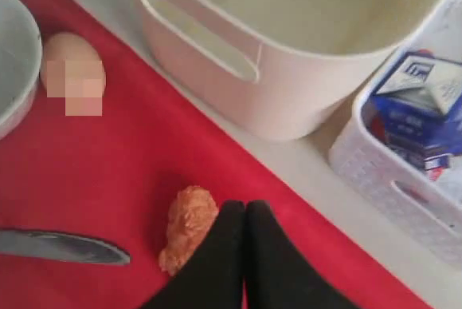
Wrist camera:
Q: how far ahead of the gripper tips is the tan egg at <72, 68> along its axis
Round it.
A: 0.16 m
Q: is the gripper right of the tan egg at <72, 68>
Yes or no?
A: Yes
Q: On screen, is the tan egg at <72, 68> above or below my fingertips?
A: Above
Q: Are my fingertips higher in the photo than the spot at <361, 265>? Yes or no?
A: Yes
